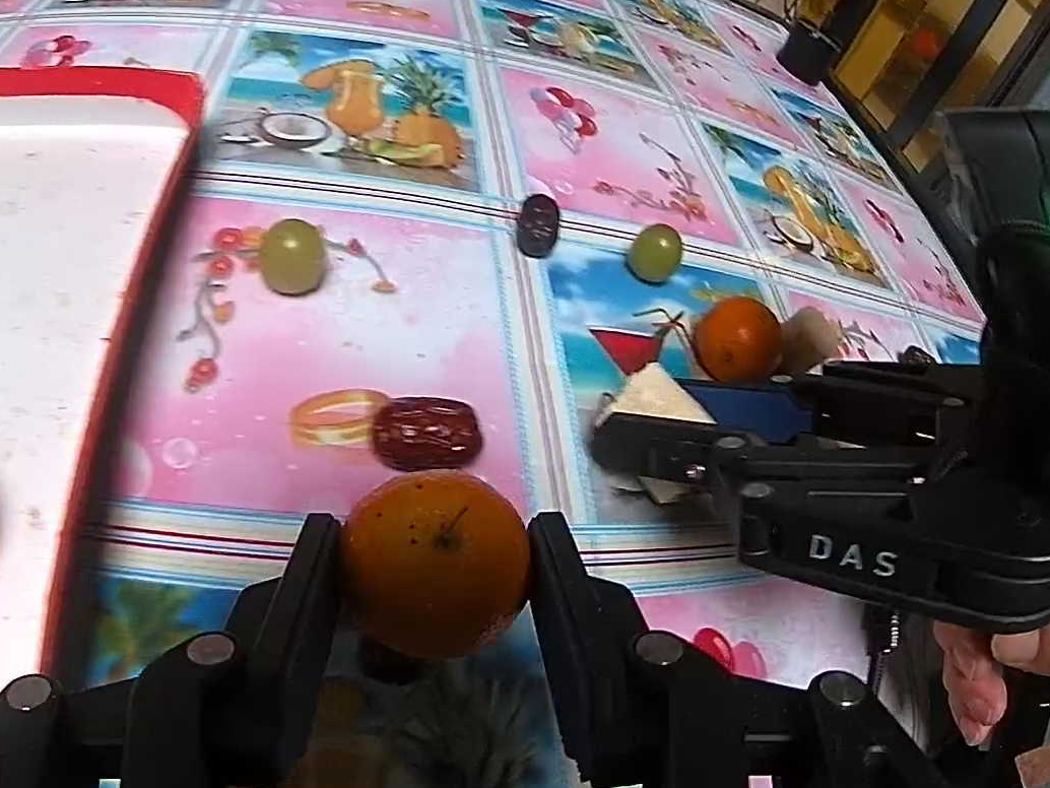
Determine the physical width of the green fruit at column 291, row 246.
0.9 in
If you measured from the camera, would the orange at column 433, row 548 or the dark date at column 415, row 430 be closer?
the orange
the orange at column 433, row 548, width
1.3 in
